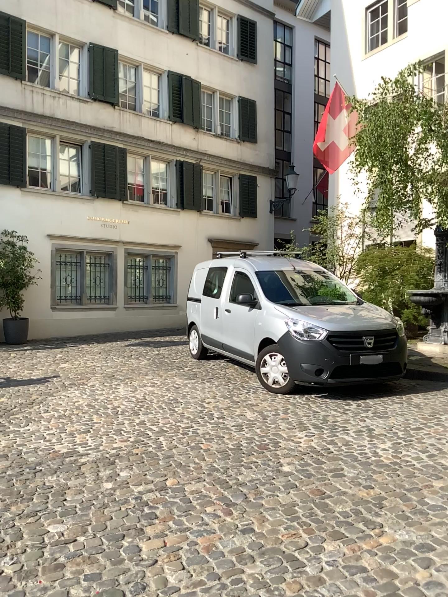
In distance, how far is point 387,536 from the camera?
264 cm

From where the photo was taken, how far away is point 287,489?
3.23m

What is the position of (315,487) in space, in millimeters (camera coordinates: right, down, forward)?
(590, 1249, 3250)

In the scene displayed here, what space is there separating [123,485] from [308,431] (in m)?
1.75

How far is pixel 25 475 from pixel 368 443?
8.68ft

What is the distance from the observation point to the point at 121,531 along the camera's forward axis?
2.78 metres

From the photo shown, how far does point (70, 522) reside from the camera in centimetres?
290

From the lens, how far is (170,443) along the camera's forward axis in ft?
13.7

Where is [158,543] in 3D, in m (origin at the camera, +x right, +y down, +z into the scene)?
(-0.35, 1.32, 2.65)

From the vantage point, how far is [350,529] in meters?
2.72

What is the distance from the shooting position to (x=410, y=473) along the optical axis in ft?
11.2

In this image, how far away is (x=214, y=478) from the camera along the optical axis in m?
3.45

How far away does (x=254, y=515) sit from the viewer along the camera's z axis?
2.91 m

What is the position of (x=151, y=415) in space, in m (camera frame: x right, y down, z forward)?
(-0.73, 1.19, 4.98)
